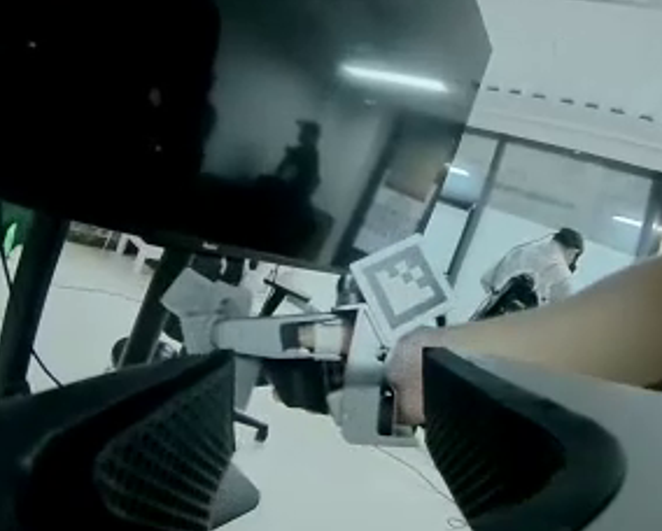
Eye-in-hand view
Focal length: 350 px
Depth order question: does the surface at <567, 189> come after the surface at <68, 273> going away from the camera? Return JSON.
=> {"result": true}
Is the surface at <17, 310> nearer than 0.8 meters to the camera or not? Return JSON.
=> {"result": true}
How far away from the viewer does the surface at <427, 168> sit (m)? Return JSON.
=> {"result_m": 0.79}
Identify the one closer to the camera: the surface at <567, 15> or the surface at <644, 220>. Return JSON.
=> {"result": "surface at <567, 15>"}
